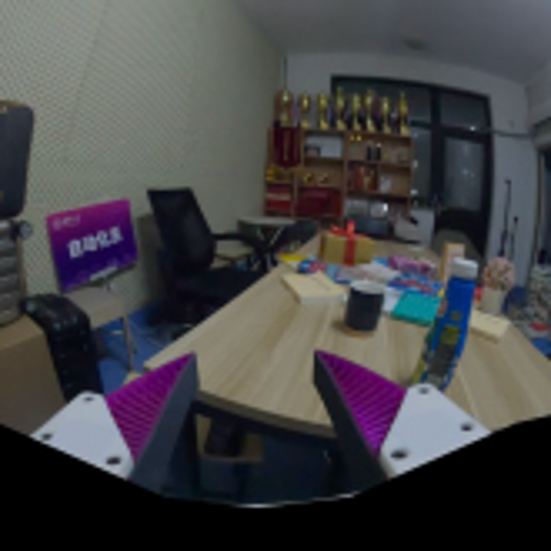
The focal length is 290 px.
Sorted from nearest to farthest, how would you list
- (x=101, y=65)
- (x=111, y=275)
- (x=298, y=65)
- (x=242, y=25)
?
1. (x=101, y=65)
2. (x=111, y=275)
3. (x=242, y=25)
4. (x=298, y=65)

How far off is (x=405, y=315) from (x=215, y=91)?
7.846 ft

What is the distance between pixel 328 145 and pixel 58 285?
3.263m

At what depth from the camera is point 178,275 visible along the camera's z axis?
1656 millimetres

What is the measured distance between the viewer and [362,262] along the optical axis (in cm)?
114.2

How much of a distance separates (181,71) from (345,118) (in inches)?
85.82

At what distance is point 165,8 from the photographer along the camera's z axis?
4.088 feet

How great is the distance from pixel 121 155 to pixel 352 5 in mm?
2644

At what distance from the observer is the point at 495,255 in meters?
3.115

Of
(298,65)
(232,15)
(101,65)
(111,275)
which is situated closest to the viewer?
(101,65)

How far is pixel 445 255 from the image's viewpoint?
1.000m

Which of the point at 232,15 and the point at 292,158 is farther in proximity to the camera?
the point at 292,158

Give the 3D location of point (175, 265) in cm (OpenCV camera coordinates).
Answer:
(-57.9, -5.0, 162.5)

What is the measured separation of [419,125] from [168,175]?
3.120m

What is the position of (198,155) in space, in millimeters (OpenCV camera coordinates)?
(-631, -983, 2203)

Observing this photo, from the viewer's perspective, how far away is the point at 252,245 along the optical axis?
1987mm

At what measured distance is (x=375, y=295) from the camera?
0.583 meters

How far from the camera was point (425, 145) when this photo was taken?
10.197 feet

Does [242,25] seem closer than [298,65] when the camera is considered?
Yes

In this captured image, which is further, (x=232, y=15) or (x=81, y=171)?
(x=232, y=15)

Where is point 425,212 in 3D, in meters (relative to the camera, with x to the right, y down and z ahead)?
(1.938, -0.757, 3.322)

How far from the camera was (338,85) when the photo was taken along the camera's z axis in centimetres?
322.6

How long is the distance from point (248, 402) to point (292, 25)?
3660 mm
